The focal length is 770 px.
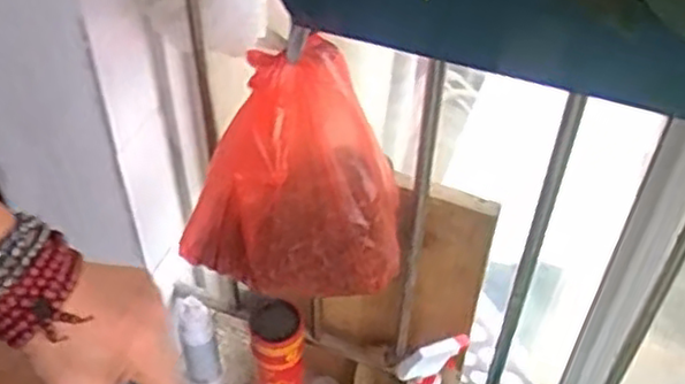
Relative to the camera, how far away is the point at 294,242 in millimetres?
851

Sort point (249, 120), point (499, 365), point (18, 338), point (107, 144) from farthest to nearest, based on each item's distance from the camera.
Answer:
point (499, 365)
point (107, 144)
point (249, 120)
point (18, 338)

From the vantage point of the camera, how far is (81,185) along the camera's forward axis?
102.4cm

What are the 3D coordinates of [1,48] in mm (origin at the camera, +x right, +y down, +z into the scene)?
(-414, -174, 910)

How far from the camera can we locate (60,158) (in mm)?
1007

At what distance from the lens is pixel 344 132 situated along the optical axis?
2.617 feet

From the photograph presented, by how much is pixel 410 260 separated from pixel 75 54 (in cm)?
48.1

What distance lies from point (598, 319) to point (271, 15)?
0.594 metres

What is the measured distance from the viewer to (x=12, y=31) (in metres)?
0.886

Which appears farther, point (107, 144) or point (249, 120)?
point (107, 144)

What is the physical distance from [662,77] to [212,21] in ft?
1.736

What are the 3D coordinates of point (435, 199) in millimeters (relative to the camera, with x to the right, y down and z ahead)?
(109, 9, 920)

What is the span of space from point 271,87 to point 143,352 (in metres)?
0.323

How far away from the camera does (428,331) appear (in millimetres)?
1094

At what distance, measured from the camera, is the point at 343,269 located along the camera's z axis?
873mm

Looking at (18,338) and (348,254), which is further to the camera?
(348,254)

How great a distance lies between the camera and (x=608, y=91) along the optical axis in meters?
0.578

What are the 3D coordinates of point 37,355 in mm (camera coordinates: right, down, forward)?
(-187, 100, 465)

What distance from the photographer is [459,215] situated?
923 mm

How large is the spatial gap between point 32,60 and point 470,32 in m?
0.576

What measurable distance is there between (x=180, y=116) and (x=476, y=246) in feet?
1.456

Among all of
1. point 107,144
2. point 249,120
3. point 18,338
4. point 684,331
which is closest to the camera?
point 18,338

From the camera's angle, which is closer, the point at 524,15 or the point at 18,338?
the point at 18,338
